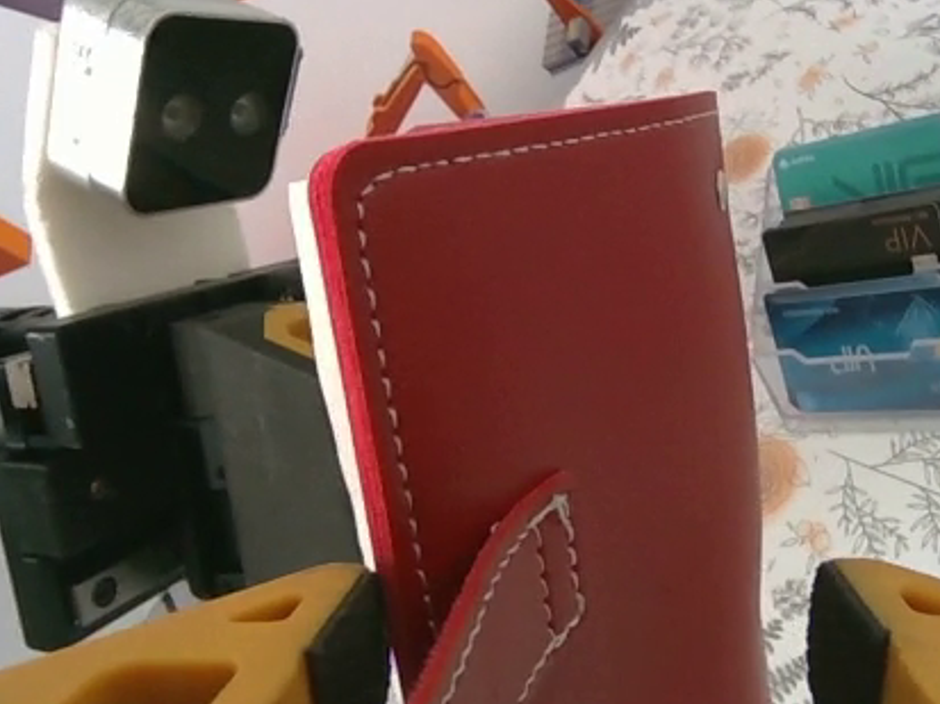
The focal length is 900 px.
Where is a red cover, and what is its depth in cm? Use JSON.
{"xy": [533, 281], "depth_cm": 10.4}
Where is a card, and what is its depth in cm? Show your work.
Pixel: (906, 156)
Opposite edges: (858, 133), (871, 196)
Apparent size = sqrt((871 - 858)**2 + (196 - 133)**2) = 64 px
True size ~ 3.0 cm
Distance from the camera = focal length * true size / apparent size = 900 * 3.0 / 64 = 42.2 cm
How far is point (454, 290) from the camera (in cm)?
9.6
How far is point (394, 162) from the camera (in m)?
0.09
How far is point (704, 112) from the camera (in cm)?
12.9
